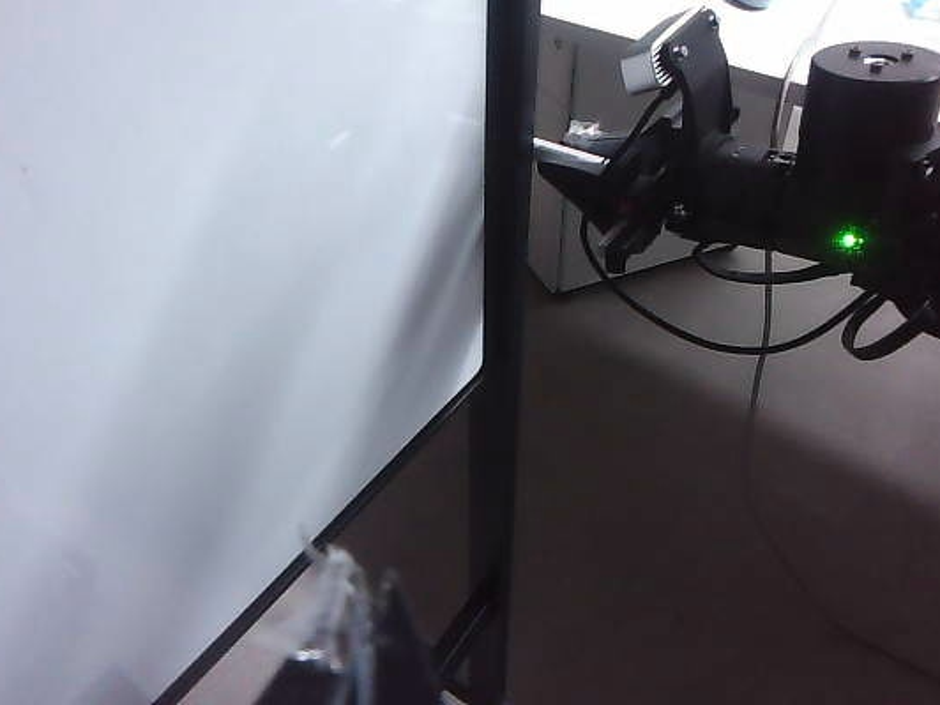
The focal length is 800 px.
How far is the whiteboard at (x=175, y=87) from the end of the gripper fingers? 10.0 inches
